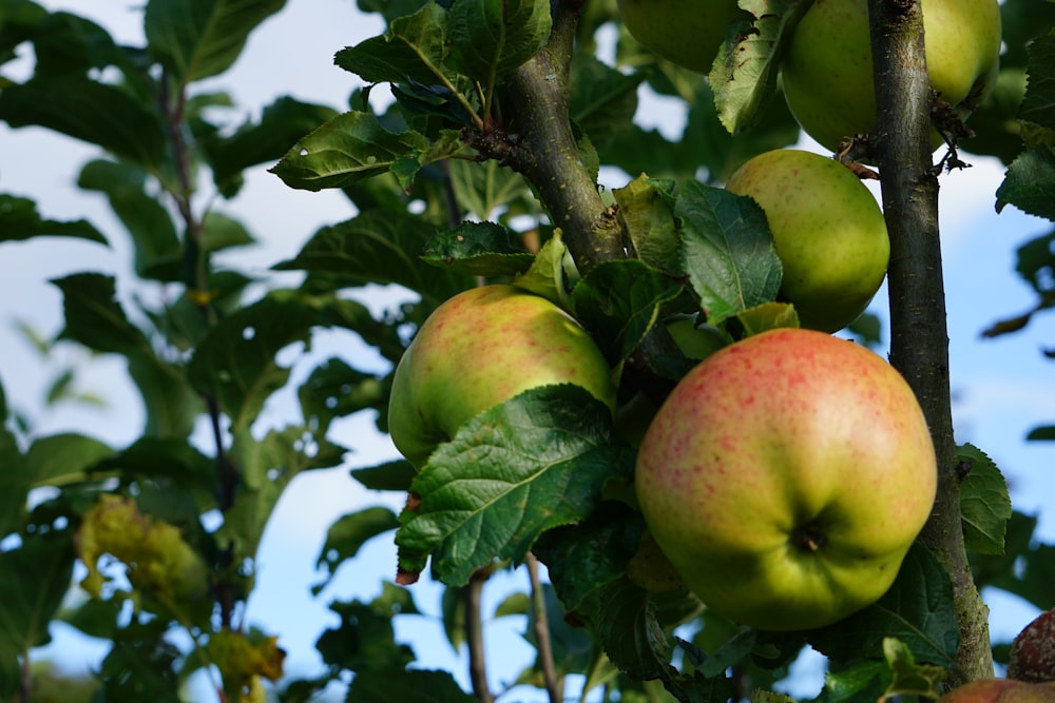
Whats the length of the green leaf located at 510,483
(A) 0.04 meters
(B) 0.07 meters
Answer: B
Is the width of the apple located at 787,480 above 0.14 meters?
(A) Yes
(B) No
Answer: B
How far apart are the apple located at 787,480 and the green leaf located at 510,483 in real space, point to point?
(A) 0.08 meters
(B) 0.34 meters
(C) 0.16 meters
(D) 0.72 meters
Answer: A
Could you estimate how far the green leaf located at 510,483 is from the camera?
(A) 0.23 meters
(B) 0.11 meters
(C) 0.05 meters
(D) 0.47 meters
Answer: D
